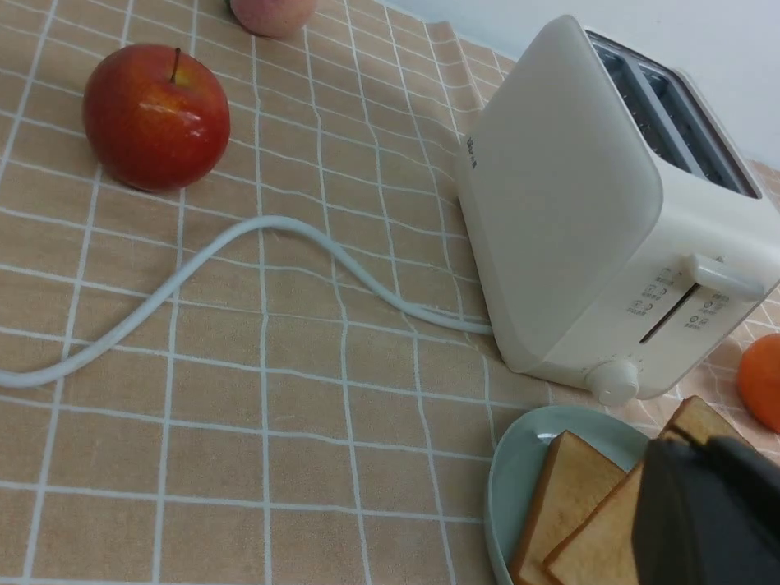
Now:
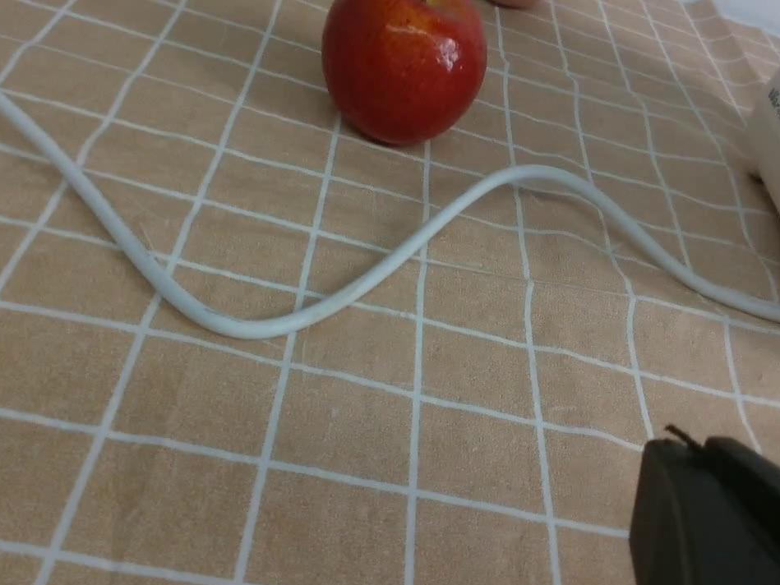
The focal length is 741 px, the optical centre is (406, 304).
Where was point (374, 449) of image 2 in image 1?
[131, 467]
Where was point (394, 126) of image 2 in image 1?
[151, 182]
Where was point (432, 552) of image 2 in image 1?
[175, 540]
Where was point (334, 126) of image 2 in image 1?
[96, 174]
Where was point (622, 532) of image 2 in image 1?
[319, 506]
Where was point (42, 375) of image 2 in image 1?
out of view
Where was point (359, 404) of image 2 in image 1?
[119, 432]
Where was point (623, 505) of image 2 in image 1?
[322, 487]
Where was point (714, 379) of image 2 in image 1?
[403, 382]
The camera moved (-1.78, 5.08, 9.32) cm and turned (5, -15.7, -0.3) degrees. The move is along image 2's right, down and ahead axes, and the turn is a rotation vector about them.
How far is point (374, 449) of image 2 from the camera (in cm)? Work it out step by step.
In image 1: (131, 467)
Lens distortion: small
Without the rotation = (131, 467) rotated by (-5, 15.7, 0.3) degrees = (341, 524)
Parallax in y = 524 - 449 = 75 px
Pixels from centre = 524 - 304 = 220 px
Depth = (focal length · move down - pixels from centre · move ahead) / parallax = (741 · 5.08 - 220 · 9.32) / 75 = (3764.28 - 2050.4) / 75 = 1713.88 / 75 = 22.9 cm
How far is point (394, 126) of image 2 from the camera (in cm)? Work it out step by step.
In image 1: (151, 182)
Lens distortion: small
Without the rotation = (151, 182) rotated by (-5, 15.7, 0.3) degrees = (365, 252)
Parallax in y = 252 - 126 = 126 px
Pixels from centre = 252 - 304 = -52 px
Depth = (focal length · move down - pixels from centre · move ahead) / parallax = (741 · 5.08 - (-52) · 9.32) / 126 = (3764.28 - (-484.64)) / 126 = 4248.92 / 126 = 33.7 cm
